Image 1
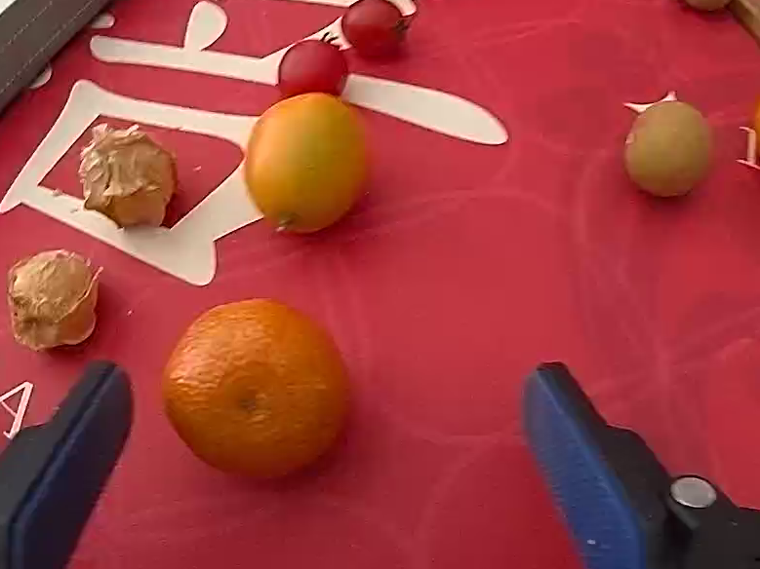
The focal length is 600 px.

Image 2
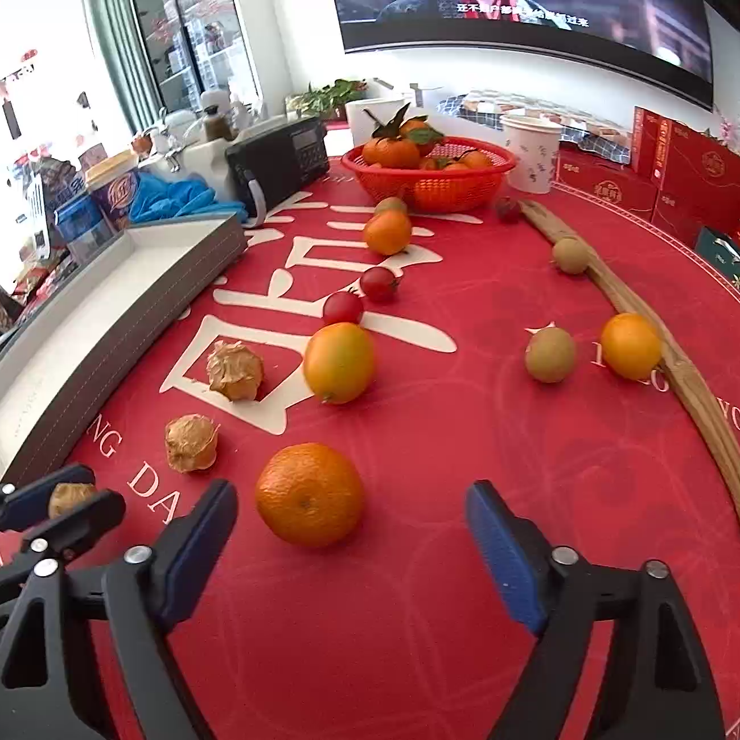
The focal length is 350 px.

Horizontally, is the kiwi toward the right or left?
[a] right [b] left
[a]
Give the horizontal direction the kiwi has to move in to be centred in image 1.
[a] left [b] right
[a]
